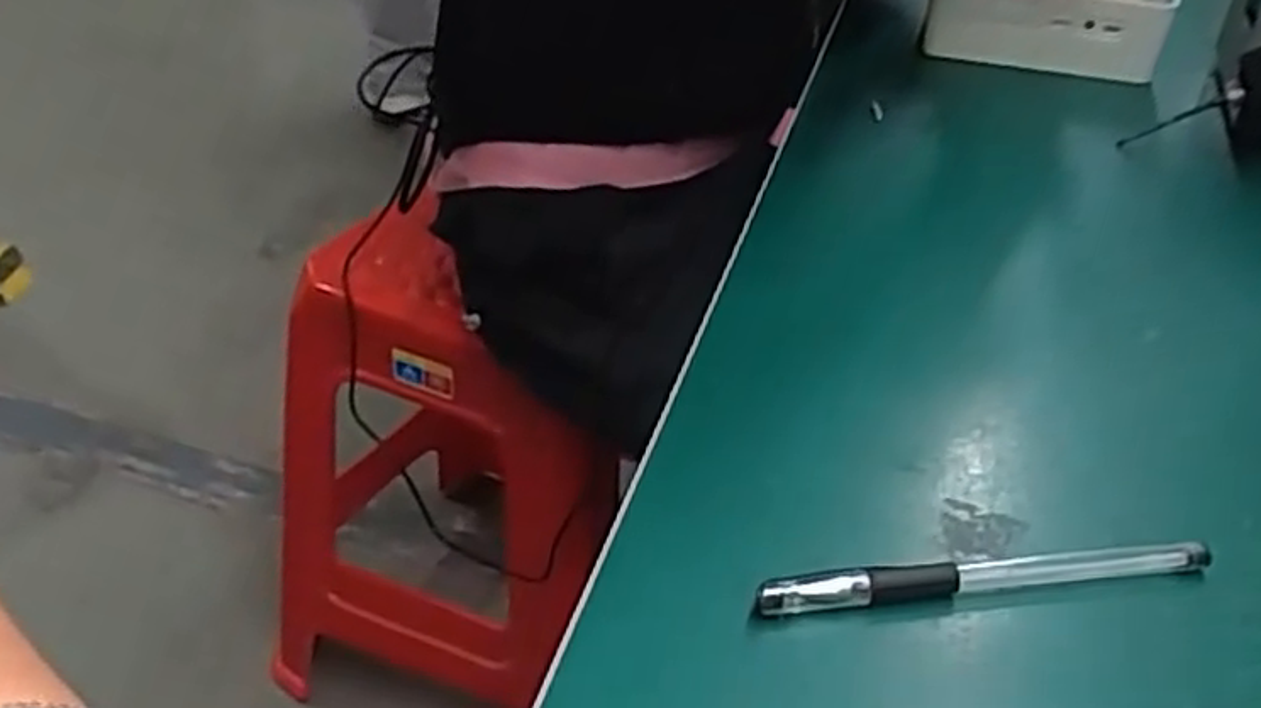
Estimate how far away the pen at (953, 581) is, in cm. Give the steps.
Edge pixels: (756, 598), (1207, 549)
Real span across the line of sight ~ 14.1 cm
Span in the image = sqrt((1207 - 756)**2 + (598 - 549)**2) = 454 px
Focal length ~ 1120 px
Distance from the camera = focal length * real span / span in the image = 1120 * 14.1 / 454 = 34.8 cm
